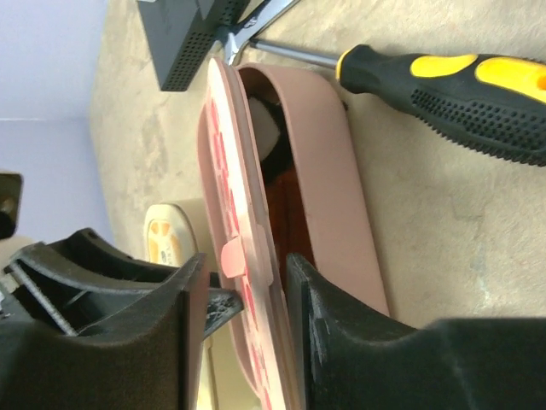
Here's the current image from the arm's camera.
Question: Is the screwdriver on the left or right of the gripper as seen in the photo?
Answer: I'd say right.

